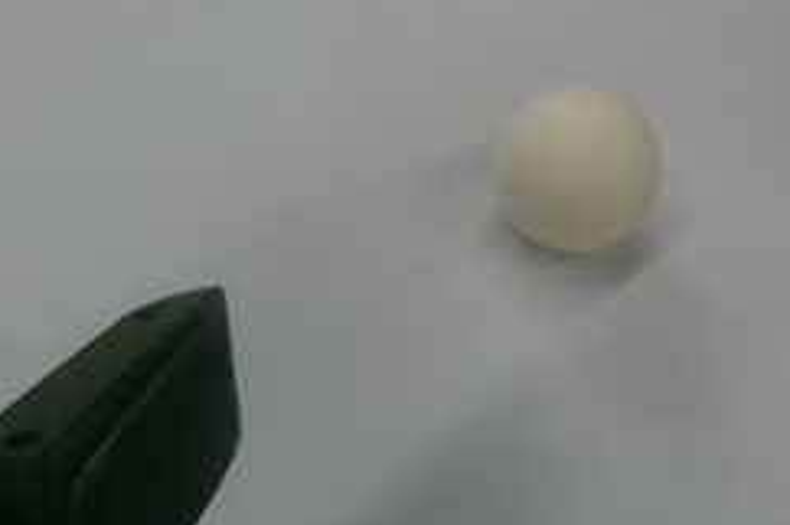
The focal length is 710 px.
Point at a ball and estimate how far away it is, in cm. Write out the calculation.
Position in the image: (582, 167)
Endpoints: (494, 169), (661, 169)
Apparent span = 661 - 494 = 167 px
Physical span ≈ 3.8 cm
Distance = focal length * physical span / apparent span = 710 * 3.8 / 167 = 16.2 cm
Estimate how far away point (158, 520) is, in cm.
7.6
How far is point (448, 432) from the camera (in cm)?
15.1
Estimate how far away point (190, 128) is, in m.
0.201
